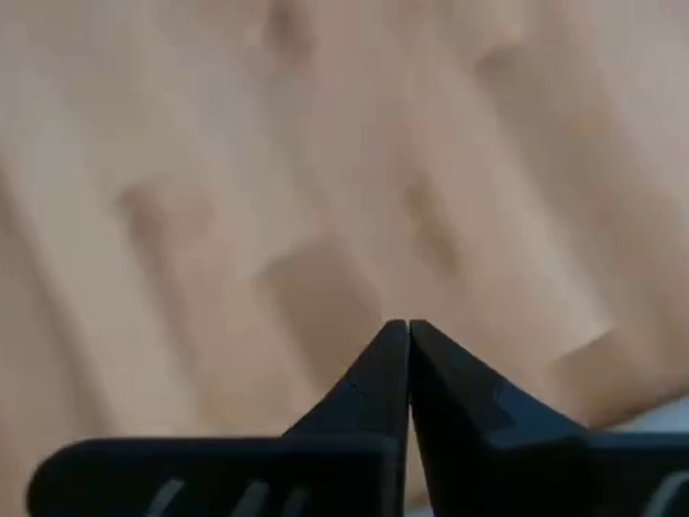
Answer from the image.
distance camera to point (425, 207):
0.22 meters
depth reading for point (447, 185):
0.22 meters
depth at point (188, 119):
0.23 meters
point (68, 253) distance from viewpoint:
0.22 meters
